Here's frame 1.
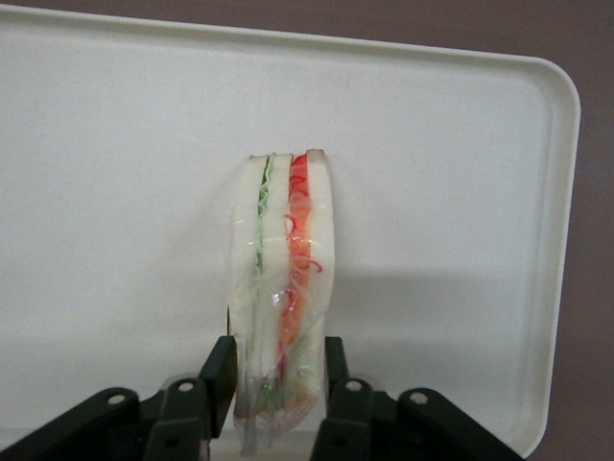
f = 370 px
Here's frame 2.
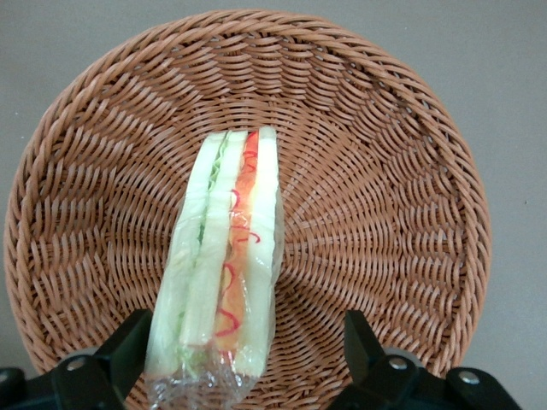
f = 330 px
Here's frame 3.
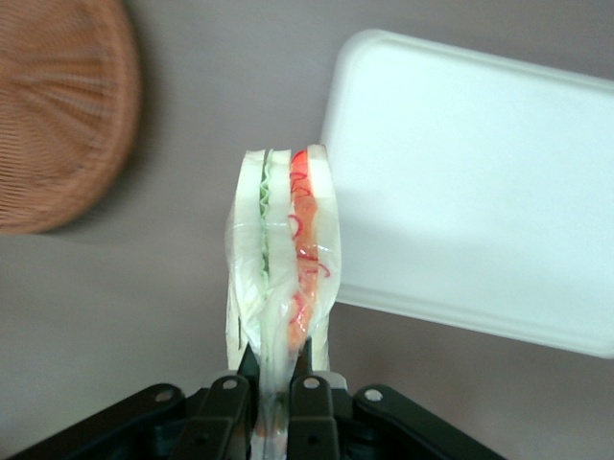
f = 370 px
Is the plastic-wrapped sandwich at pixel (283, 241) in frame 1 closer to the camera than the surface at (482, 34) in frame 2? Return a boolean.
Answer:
true
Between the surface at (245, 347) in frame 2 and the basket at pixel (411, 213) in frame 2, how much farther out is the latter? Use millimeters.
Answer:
approx. 101 millimetres
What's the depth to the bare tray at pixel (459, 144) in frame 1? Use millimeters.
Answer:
approx. 237 millimetres
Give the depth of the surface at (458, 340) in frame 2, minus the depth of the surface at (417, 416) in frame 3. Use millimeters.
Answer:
103 millimetres
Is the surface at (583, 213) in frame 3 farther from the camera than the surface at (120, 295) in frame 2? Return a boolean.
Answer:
true
